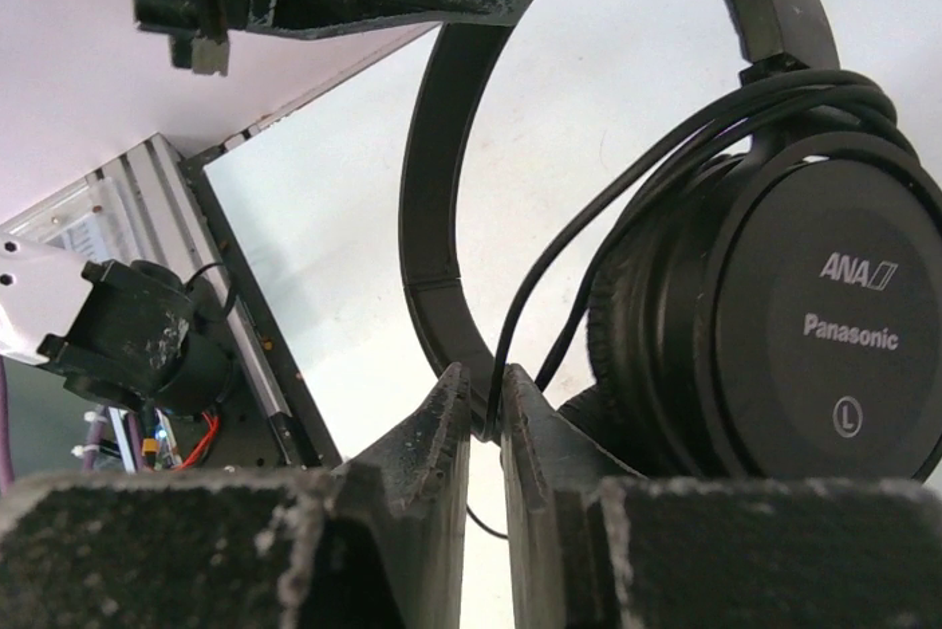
the small black headphones at (775,297) left/right from fingers: Right 5.3 cm.
the small black headphones at (775,297) camera depth: 10.3 cm.
